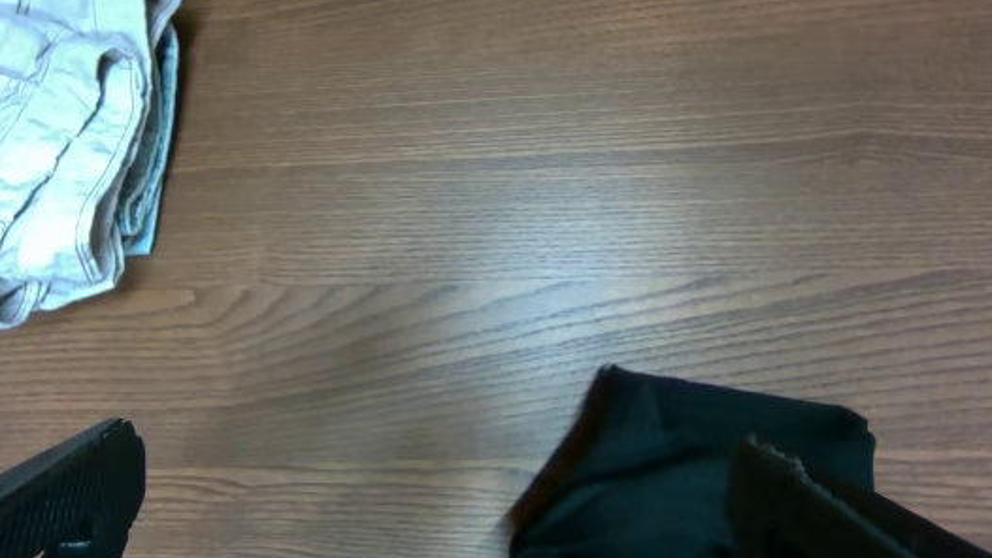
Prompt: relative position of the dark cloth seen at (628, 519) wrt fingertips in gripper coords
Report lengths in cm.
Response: Right by 12.2 centimeters / down by 26.3 centimeters / forward by 20.3 centimeters

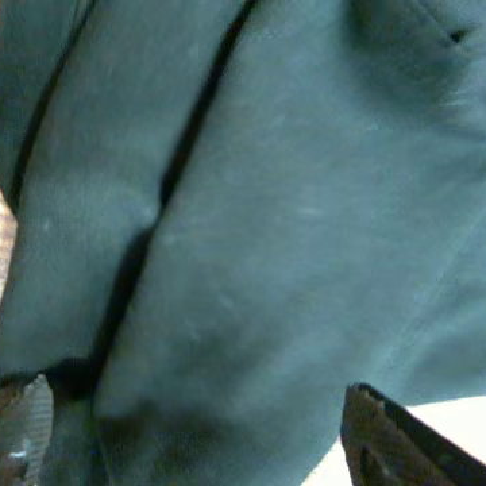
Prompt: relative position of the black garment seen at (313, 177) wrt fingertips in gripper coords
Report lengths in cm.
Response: Right by 3.5 centimeters / up by 3.1 centimeters / forward by 5.9 centimeters

